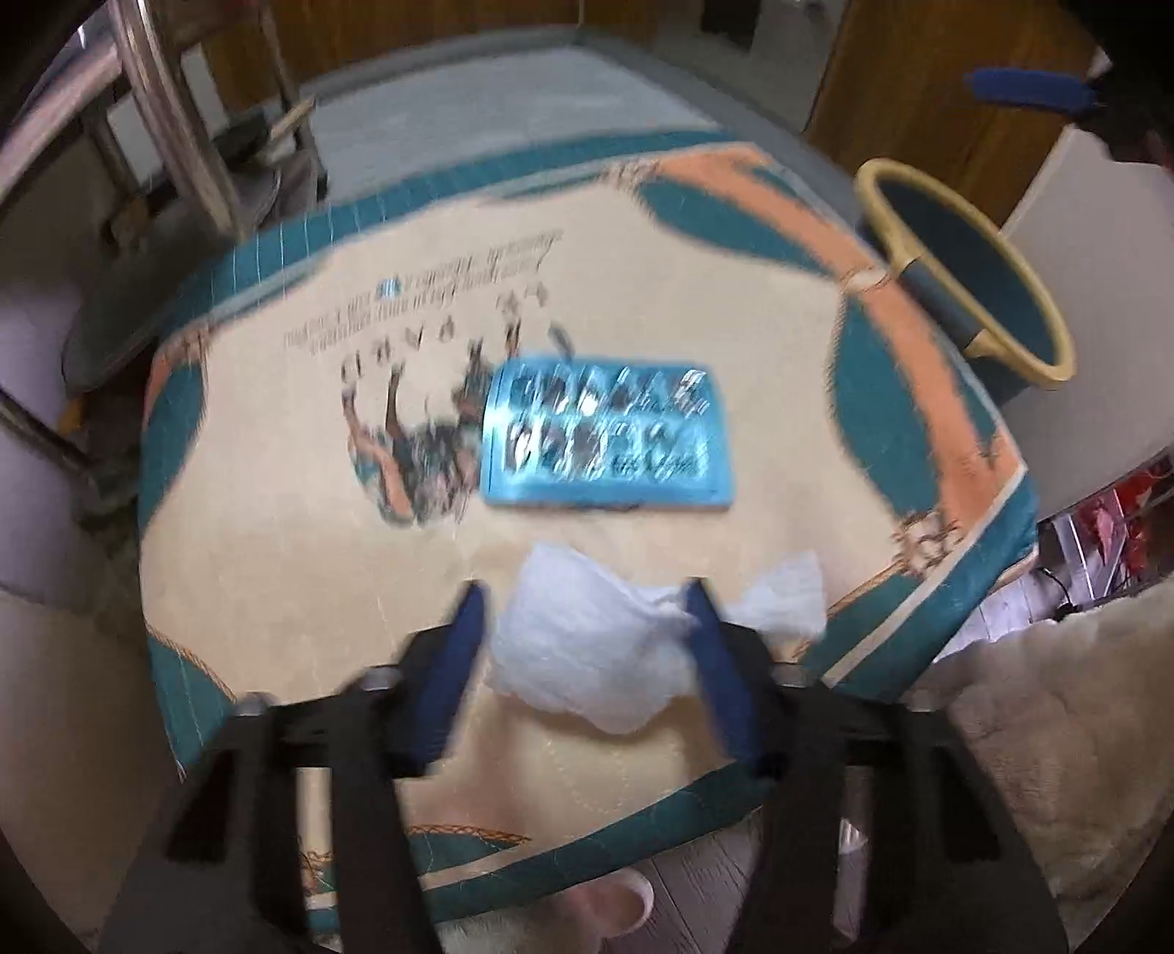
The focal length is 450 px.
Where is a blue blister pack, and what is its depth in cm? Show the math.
Location: (606, 434)
Endpoints: (481, 429), (726, 436)
Span in pixels = √((726 − 481)² + (436 − 429)²) = 245 px
Real span ≈ 9.9 cm
Distance from the camera = focal length × real span / span in pixels = 450 × 9.9 / 245 = 18.2 cm
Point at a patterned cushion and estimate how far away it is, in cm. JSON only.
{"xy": [279, 529], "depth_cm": 16.2}
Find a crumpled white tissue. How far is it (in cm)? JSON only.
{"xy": [588, 654], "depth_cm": 11.0}
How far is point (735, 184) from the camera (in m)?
0.261
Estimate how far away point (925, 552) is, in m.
0.163
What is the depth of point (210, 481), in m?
0.168
